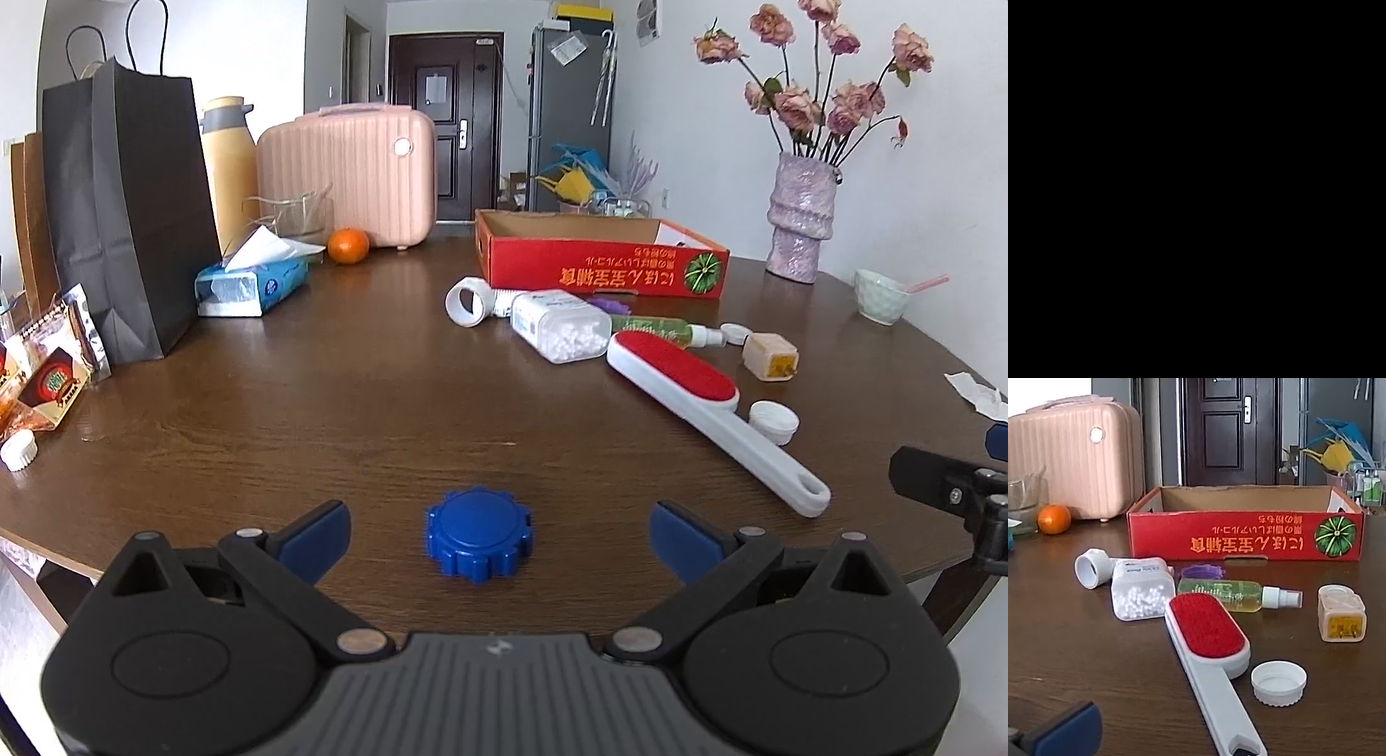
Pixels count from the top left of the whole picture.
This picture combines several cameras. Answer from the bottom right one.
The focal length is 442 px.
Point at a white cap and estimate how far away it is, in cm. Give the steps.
Pixel: (1278, 683)
Endpoints: (1251, 683), (1306, 683)
Span in pixels = 1306 - 1251 = 55 px
True span ≈ 4.1 cm
Depth = focal length · true span / span in pixels = 442 · 4.1 / 55 = 32.9 cm
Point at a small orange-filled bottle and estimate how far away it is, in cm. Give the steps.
Pixel: (1341, 615)
Endpoints: (1317, 613), (1366, 613)
Span in pixels = 1366 - 1317 = 49 px
True span ≈ 4.5 cm
Depth = focal length · true span / span in pixels = 442 · 4.5 / 49 = 40.6 cm
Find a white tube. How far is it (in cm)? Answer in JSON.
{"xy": [1092, 568], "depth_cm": 52.9}
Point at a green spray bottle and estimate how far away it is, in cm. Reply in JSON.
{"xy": [1239, 593], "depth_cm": 45.0}
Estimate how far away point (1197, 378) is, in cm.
459.2
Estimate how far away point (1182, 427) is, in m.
4.84
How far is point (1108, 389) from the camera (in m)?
2.99
